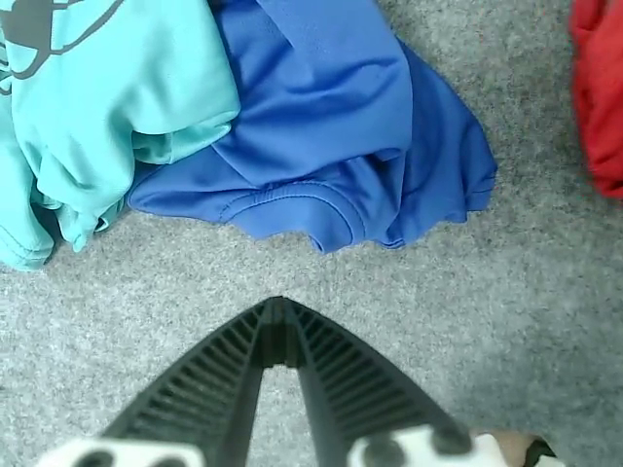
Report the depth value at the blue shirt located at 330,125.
Roughly 8.0 in from the viewpoint.
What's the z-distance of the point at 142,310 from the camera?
It's 10.8 in away.
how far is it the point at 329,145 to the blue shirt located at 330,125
~0.4 in
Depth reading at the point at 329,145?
Roughly 8.1 in from the viewpoint.
